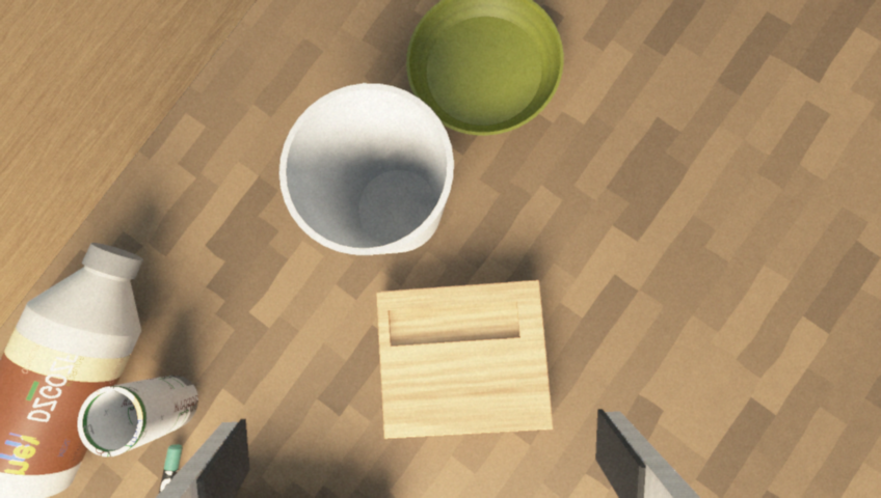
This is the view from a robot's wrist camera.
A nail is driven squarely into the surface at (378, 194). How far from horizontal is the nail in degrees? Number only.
90
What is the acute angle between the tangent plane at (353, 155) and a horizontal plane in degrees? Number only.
83
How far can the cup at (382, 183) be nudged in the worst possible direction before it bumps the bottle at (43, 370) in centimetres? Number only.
13
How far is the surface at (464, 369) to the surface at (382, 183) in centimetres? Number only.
14
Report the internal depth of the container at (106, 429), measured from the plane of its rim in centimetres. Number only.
5
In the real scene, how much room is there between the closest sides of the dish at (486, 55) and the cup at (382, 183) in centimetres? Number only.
3
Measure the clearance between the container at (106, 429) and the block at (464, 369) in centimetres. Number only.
13
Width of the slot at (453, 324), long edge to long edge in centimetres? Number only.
2
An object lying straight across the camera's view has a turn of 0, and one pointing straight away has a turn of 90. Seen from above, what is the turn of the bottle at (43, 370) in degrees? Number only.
68
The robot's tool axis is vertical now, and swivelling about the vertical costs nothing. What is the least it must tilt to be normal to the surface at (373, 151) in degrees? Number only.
83
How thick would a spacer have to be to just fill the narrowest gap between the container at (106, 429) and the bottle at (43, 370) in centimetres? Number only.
1
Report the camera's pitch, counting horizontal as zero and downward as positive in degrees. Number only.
82
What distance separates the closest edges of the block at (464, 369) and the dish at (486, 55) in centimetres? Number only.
10
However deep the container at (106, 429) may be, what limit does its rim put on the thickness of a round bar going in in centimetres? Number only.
3
